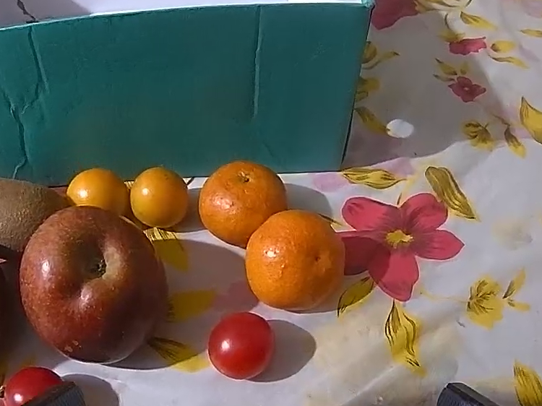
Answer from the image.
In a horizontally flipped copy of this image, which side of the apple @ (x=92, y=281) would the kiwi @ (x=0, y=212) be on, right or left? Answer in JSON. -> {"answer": "right"}
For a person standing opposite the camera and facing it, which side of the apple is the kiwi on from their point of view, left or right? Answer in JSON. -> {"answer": "right"}
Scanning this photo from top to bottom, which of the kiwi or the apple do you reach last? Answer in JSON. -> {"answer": "the apple"}
